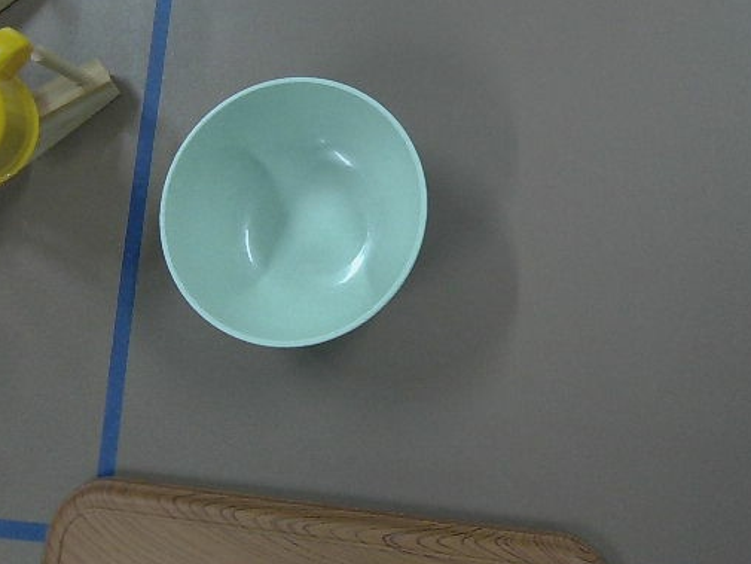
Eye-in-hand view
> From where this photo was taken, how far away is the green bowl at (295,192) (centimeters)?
38.9 cm
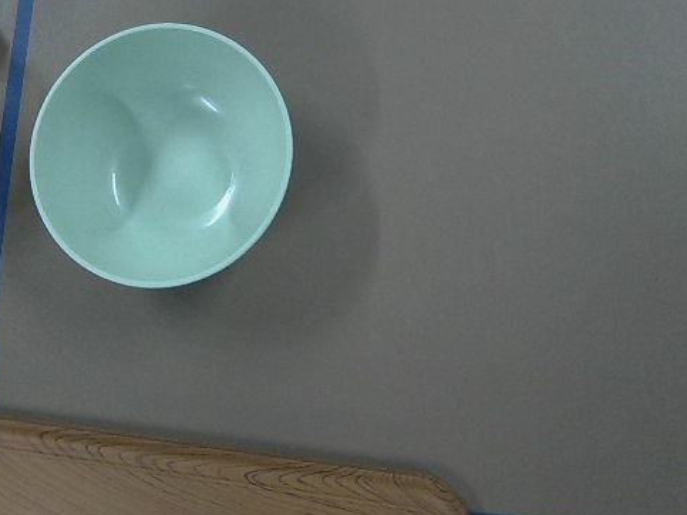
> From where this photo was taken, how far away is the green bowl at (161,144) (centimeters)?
37.9 cm
